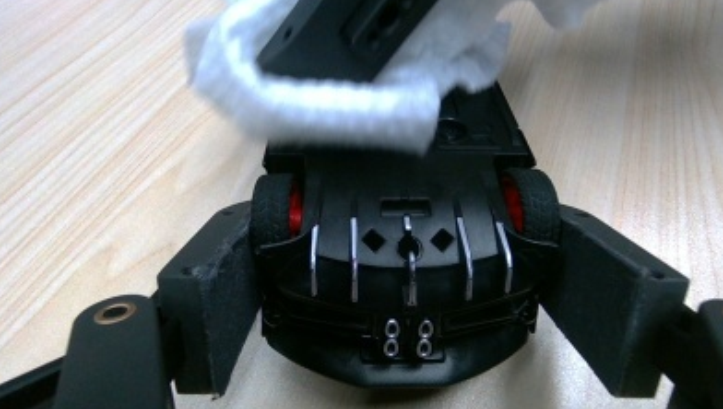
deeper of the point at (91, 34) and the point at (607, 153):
the point at (91, 34)
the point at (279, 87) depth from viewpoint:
80mm
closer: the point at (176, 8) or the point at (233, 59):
the point at (233, 59)
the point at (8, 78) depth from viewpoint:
210mm
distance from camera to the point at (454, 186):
81mm
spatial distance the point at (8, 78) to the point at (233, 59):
211mm
